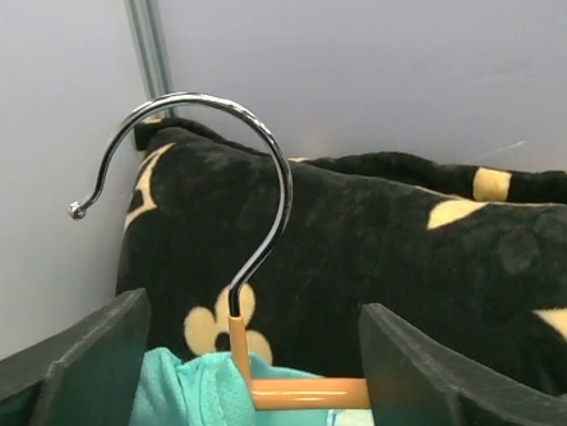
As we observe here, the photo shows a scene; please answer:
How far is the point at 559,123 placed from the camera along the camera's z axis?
0.50m

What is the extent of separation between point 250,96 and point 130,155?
19.3cm

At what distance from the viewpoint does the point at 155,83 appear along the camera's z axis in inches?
27.47

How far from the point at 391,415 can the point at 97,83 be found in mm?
623

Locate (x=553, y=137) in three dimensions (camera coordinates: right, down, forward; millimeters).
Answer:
(265, -73, 508)

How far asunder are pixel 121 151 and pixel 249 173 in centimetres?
24.3

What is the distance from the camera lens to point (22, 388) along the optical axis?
7.1cm

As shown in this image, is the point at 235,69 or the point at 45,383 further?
the point at 235,69

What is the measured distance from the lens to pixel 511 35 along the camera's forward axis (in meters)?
0.49

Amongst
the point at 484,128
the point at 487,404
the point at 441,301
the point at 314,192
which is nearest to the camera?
the point at 487,404

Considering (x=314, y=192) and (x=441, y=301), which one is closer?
(x=441, y=301)

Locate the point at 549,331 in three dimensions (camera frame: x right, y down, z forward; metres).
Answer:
(0.192, 0.086, 0.363)

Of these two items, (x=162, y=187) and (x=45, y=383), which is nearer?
(x=45, y=383)

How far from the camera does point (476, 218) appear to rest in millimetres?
438

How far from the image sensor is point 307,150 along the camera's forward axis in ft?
2.15

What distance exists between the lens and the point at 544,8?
0.47 meters

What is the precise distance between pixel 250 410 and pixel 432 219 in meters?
0.35

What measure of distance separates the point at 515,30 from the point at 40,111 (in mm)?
509

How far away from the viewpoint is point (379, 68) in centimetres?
56.3

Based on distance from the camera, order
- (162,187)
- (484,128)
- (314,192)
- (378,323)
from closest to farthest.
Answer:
(378,323) < (314,192) < (484,128) < (162,187)

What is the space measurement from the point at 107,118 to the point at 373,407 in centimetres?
61.6

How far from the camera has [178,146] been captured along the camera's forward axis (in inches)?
25.20

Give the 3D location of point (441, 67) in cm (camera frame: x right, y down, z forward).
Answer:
(16.2, -14.9, 53.2)
